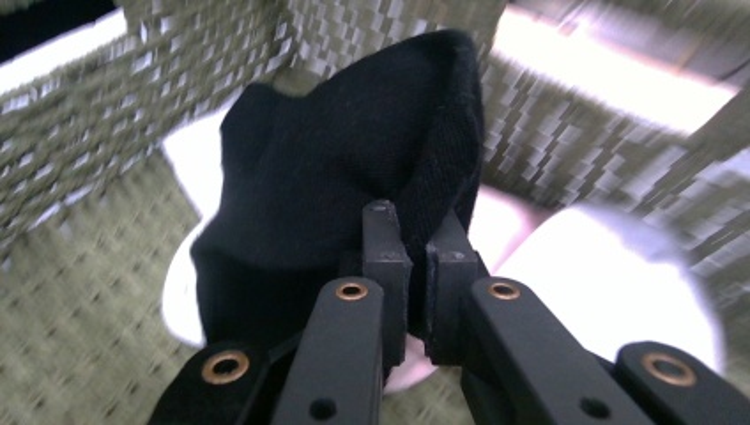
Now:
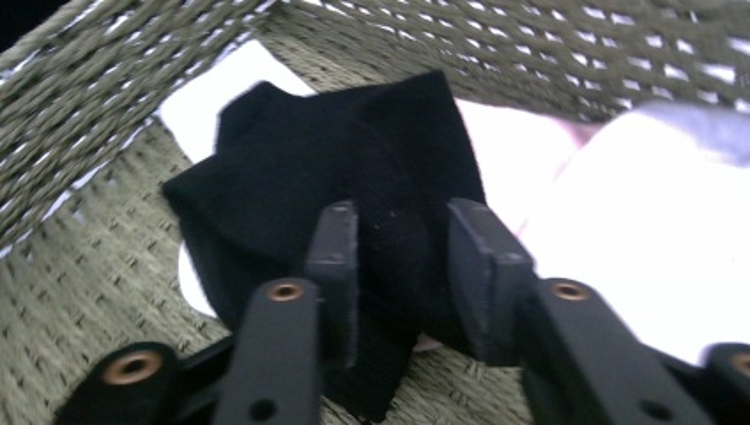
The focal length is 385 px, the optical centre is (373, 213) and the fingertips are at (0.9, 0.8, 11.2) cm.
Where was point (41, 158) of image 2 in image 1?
[43, 173]
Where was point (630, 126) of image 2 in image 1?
[570, 219]
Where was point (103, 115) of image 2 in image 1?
[110, 141]
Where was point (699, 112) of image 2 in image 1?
[623, 215]
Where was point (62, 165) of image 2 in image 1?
[61, 181]
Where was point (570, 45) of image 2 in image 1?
[533, 138]
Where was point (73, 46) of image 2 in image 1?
[100, 80]
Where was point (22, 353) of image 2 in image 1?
out of view
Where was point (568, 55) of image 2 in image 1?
[531, 146]
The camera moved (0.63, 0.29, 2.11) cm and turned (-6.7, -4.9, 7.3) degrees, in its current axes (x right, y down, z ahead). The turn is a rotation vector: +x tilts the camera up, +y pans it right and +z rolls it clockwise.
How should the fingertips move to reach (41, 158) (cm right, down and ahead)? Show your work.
Same point in image 1: (43, 173)
Lens distortion: small
Corrected for the turn = (43, 173) rotated by (6.7, 4.9, -7.3) degrees = (88, 169)
Shift in x = 88 - 41 = 47 px
Pixels from centre = 88 - 373 = -285 px
Depth = (focal length × move right - pixels from centre × move ahead) / shift = (385 × 0.63 - (-285) × 2.11) / 47 = (242.55 - (-601.35)) / 47 = 843.9 / 47 = 18.0 cm
Right of the camera ≈ -15.7 cm
Down from the camera ≈ -2.6 cm
From the fingertips = (right, down, depth) - fingertips = (-15.7, -2.6, 18.0) - (0.9, 0.8, 11.2) = (-16.6, -3.4, 6.8) cm
Is that point where the fingertips would close? no
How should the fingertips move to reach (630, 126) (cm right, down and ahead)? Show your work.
Same point in image 1: (570, 219)
Lens distortion: small, but the point shifts too little to triangulate reliably
Depth ≈ 13.0 cm
Right of the camera = (x - centre x) × depth / focal length = (630 - 373) × 13.0 / 385 = 8.7 cm
Down from the camera = (y - centre y) × depth / focal length = (126 - 213) × 13.0 / 385 = -2.9 cm
From the fingertips = (right, down, depth) - fingertips = (8.7, -2.9, 13.0) - (0.9, 0.8, 11.2) = (7.8, -3.7, 1.8) cm
Is that point where the fingertips would close? no
